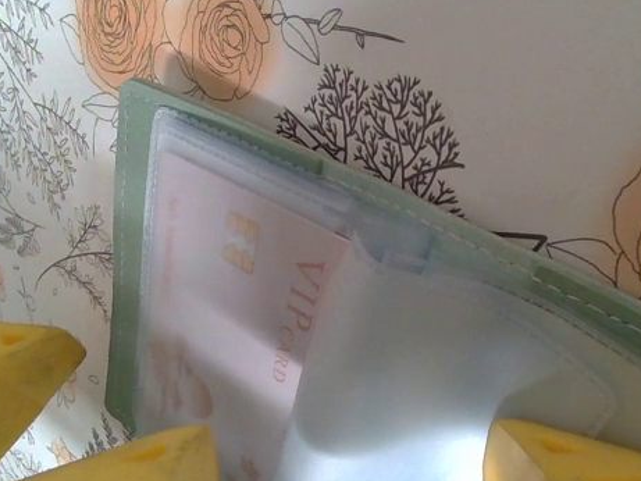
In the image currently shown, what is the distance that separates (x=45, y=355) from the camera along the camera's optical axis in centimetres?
15.3

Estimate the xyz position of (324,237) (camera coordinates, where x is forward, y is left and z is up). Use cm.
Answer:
(9.9, -0.1, 0.1)

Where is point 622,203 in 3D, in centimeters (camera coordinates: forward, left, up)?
(7.5, -4.3, 0.5)

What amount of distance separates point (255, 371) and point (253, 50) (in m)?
0.068

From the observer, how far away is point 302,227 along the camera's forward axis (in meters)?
0.101

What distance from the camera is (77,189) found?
6.81 inches

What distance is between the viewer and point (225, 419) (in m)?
0.129

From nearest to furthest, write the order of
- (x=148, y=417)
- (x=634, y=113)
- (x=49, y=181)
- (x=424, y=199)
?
(x=634, y=113) → (x=424, y=199) → (x=148, y=417) → (x=49, y=181)

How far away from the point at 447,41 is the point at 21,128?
6.28 inches

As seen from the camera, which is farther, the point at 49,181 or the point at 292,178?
the point at 49,181

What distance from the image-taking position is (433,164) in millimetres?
93

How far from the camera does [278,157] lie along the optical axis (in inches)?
4.23

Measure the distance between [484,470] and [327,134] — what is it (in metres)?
0.068

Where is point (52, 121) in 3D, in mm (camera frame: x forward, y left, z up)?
(175, 85, 38)

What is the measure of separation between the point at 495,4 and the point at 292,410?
0.083 metres

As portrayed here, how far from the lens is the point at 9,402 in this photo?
6.00 inches

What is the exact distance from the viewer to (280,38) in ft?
0.358

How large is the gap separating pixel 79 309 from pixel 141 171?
0.080 metres

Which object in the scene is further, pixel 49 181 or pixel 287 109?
pixel 49 181

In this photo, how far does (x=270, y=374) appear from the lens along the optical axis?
0.115 m

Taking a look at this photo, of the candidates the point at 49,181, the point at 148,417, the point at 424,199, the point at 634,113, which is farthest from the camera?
the point at 49,181

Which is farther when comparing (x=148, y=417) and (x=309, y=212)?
(x=148, y=417)

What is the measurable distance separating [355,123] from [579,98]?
0.131 feet
